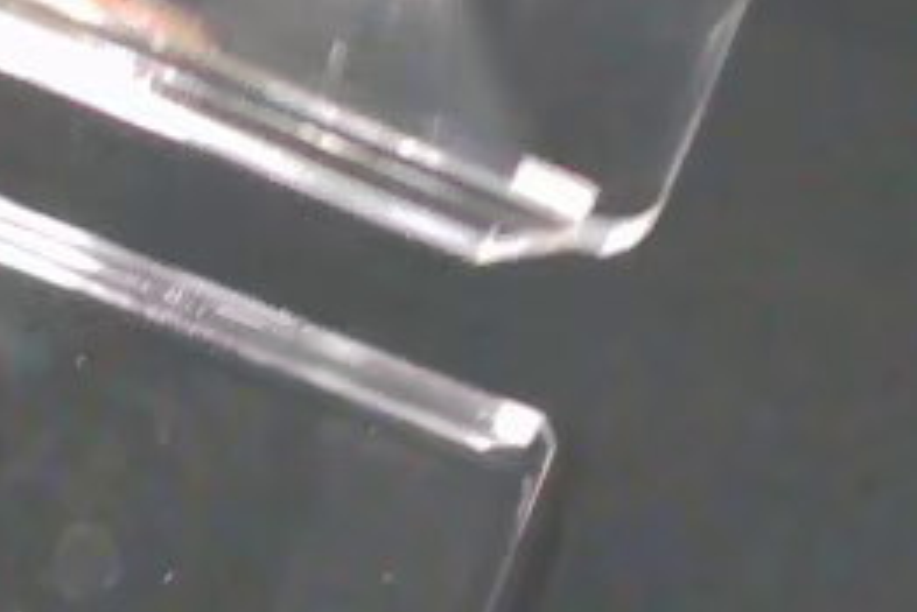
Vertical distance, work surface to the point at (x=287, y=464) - 0.0 inches.
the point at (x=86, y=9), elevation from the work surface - 7.2 inches.
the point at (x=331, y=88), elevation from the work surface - 7.3 inches.
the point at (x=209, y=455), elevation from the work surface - 0.0 inches.
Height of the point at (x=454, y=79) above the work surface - 7.3 inches.
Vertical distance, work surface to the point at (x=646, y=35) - 7.4 inches.
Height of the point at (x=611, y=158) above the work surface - 7.4 inches.
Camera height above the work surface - 13.0 inches.
